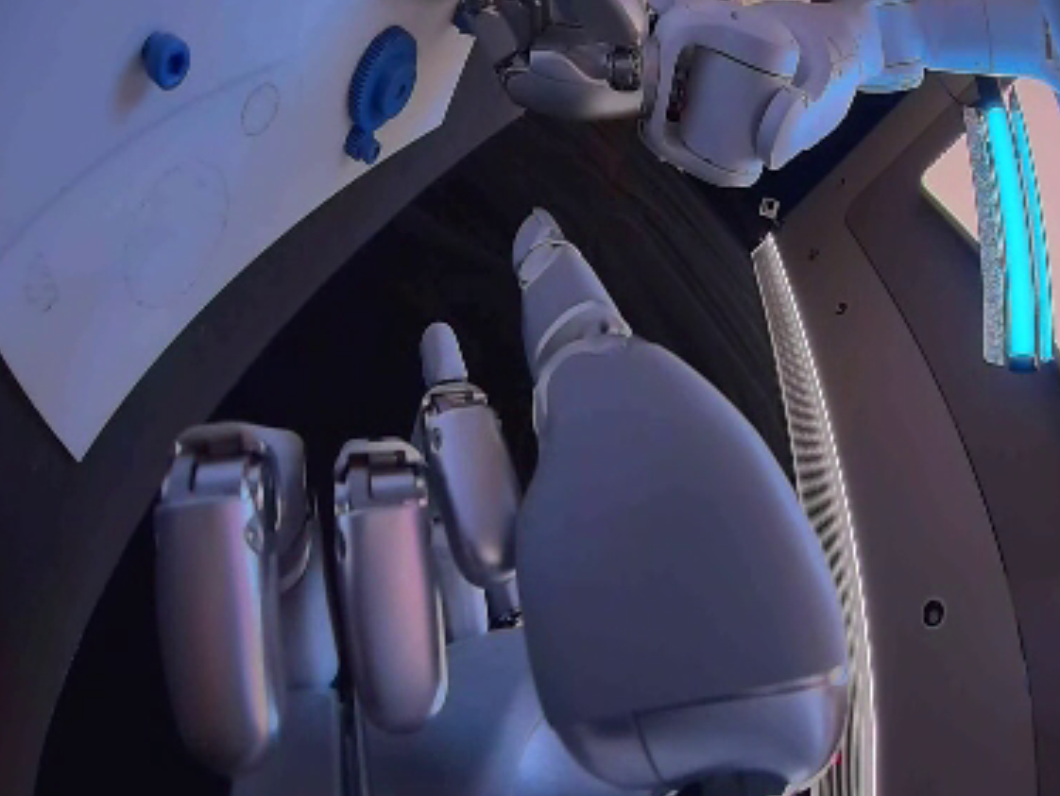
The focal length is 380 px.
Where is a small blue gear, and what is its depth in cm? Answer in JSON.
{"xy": [386, 75], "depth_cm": 20.0}
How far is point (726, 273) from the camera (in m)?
1.966
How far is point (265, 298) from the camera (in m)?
0.251
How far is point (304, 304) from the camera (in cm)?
32.4
